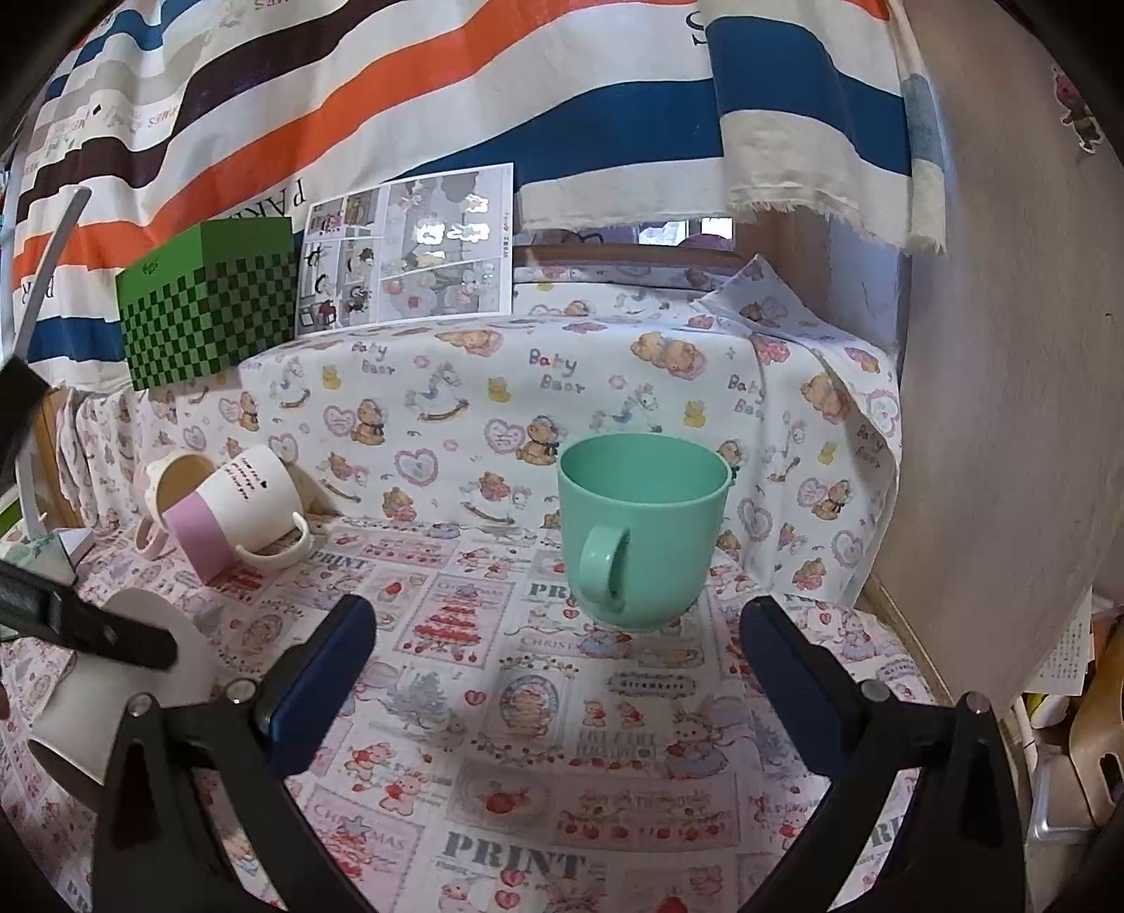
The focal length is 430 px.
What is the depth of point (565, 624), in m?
0.236
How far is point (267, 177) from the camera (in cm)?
30.2
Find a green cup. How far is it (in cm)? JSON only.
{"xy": [643, 527], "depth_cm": 18.7}
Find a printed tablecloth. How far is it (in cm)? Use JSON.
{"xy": [563, 773], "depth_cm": 15.0}
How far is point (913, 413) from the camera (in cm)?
22.1
